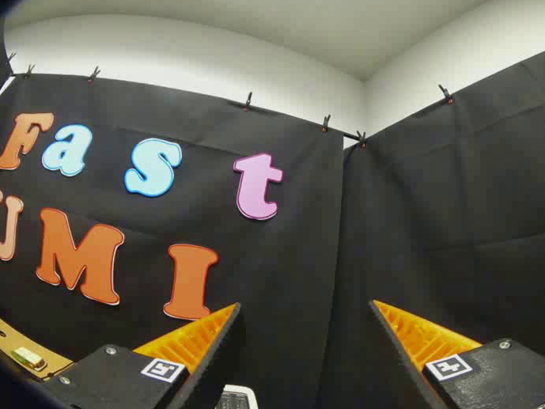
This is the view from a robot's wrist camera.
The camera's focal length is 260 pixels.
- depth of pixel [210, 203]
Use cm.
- It's roughly 80.9 centimeters from the lens.
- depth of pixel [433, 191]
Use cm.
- It's roughly 64.7 centimeters from the lens.
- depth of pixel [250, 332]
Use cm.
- It's roughly 75.9 centimeters from the lens.
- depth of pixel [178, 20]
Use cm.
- It's roughly 148.8 centimeters from the lens.
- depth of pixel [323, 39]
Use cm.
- It's roughly 165.9 centimeters from the lens.
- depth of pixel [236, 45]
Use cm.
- It's roughly 165.6 centimeters from the lens.
